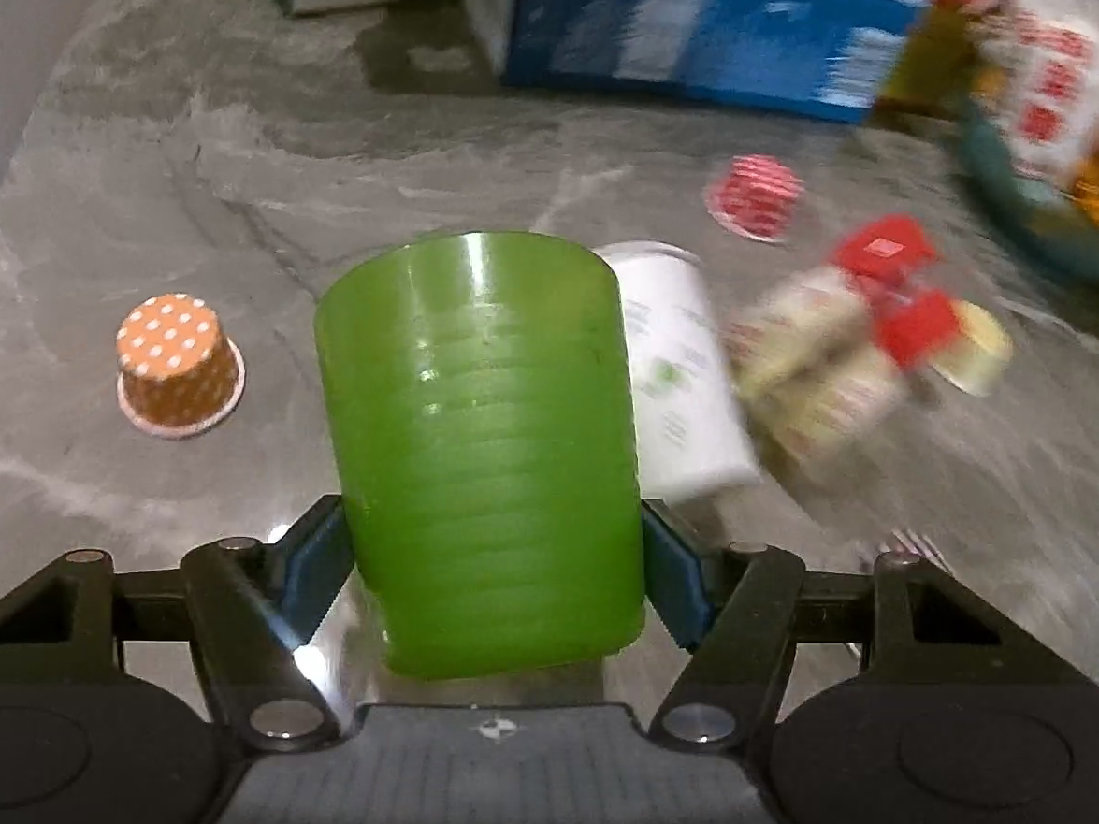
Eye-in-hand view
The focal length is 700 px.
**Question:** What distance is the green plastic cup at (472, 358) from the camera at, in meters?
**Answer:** About 0.12 m.

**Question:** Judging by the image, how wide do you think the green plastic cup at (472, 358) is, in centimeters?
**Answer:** About 6 cm.

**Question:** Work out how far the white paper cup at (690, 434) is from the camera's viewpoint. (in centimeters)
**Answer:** About 20 cm.

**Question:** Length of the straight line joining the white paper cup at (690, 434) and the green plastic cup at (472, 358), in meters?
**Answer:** About 0.10 m.

